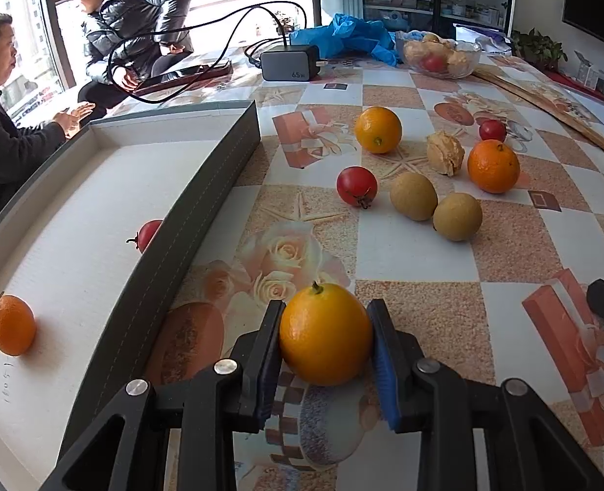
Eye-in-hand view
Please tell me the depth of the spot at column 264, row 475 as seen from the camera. 9 centimetres
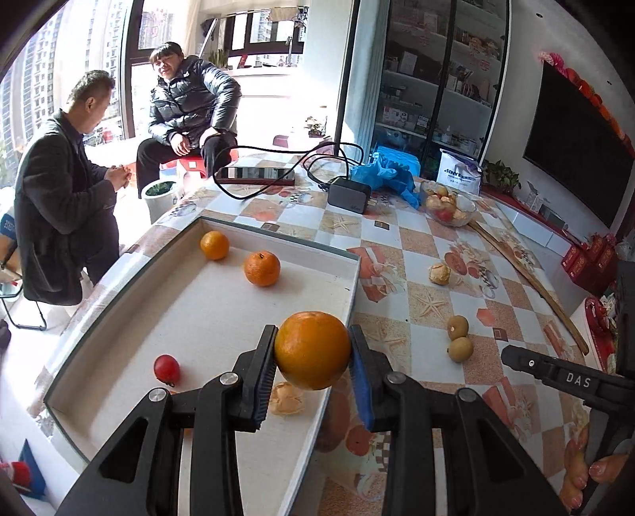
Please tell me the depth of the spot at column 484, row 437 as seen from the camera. 4 centimetres
